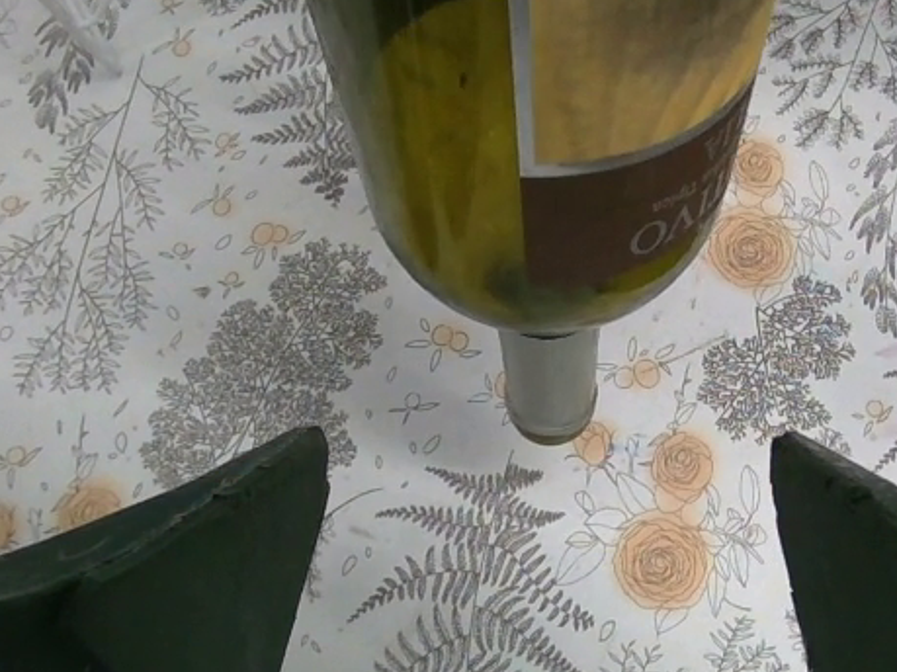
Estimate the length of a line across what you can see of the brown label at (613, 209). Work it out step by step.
Actual span ~ 3.9 cm
Edges: (525, 245), (732, 162)
Span in the image = sqrt((732 - 525)**2 + (245 - 162)**2) = 223 px
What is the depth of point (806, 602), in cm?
12.8
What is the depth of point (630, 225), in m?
0.122
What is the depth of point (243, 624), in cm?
11.1
